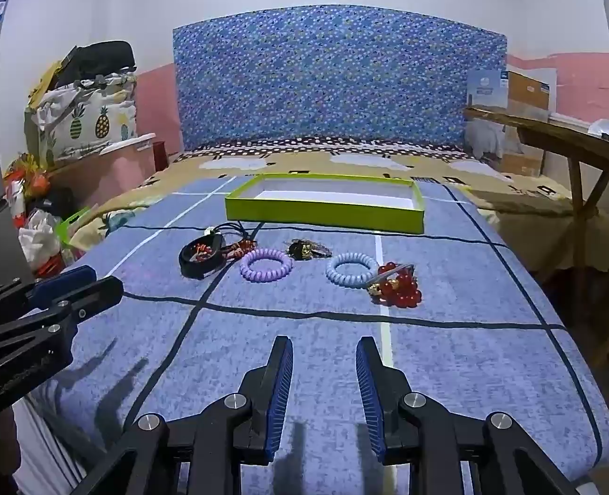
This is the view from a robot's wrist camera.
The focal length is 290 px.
**How far is the point at (108, 394) from where the picture was taken? Roughly is fine. Tell me briefly.**
The point at (108, 394) is at a depth of 6 inches.

**How far is the point at (497, 109) from where the picture was taken? Roughly is fine. Tell me briefly.**
The point at (497, 109) is at a depth of 41 inches.

**How far is the point at (275, 185) from where the picture was taken? Roughly is fine. Tell me briefly.**
The point at (275, 185) is at a depth of 21 inches.

**How far is the point at (529, 235) from where the picture was taken? Roughly is fine. Tell me briefly.**
The point at (529, 235) is at a depth of 25 inches.

**How far is the point at (179, 154) from where the picture was taken? Roughly is fine. Tell me briefly.**
The point at (179, 154) is at a depth of 62 inches.

**How far is the point at (514, 404) from where the picture was taken? Roughly is fine. Tell me briefly.**
The point at (514, 404) is at a depth of 5 inches.

**camera to the point at (183, 272) distance pls
Roughly is fine. Tell me briefly.**
In camera coordinates, the point at (183, 272) has a depth of 11 inches.

**Q: distance between the point at (529, 235) and the point at (179, 154)? Roughly is fine. Tell me briefly.**
Straight-line distance, the point at (529, 235) to the point at (179, 154): 69 inches.

